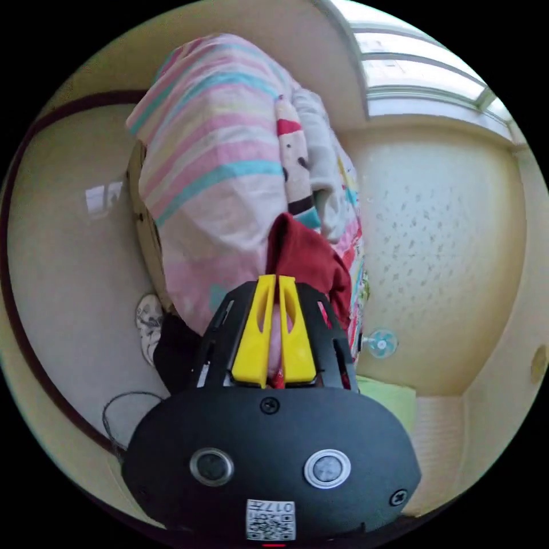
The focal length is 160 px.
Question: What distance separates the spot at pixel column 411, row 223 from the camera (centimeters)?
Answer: 113.8 cm

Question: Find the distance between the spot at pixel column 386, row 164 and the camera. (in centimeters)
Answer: 101.4 cm

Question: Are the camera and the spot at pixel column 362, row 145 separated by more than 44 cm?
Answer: yes

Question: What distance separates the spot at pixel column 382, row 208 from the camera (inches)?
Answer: 48.2 in

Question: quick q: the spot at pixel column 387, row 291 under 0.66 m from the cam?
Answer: no

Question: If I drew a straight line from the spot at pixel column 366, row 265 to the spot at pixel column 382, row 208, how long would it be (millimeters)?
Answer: 601 mm

